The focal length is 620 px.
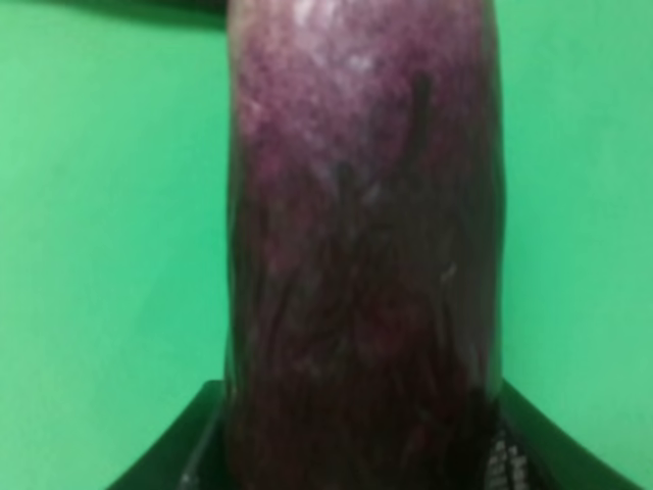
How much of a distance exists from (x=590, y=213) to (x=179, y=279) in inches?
7.53

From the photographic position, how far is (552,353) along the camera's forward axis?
0.297m

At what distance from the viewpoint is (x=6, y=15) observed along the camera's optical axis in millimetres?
270

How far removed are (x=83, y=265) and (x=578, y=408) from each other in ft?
0.796

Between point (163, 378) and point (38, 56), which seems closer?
point (38, 56)

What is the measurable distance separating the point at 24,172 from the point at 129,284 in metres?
0.067

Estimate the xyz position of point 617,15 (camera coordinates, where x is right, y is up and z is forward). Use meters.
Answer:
(0.127, 0.101, 0.275)

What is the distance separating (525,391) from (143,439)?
18.5 centimetres

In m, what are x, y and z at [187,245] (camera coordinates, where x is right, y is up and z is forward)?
(-0.065, 0.000, 0.285)

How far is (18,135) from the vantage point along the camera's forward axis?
10.90 inches

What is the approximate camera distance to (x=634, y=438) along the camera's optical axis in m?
0.306

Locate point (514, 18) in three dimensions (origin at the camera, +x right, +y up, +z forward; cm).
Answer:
(8.1, 9.9, 27.4)

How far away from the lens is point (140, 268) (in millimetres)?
287

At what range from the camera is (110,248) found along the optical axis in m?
0.285

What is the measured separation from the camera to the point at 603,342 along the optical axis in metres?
0.297

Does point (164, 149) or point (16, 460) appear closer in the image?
point (164, 149)

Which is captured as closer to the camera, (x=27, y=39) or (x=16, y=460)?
(x=27, y=39)

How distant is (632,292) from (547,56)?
0.116 meters

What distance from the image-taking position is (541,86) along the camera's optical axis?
0.278 metres

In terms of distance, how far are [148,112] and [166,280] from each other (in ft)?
0.248

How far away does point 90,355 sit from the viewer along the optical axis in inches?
11.53
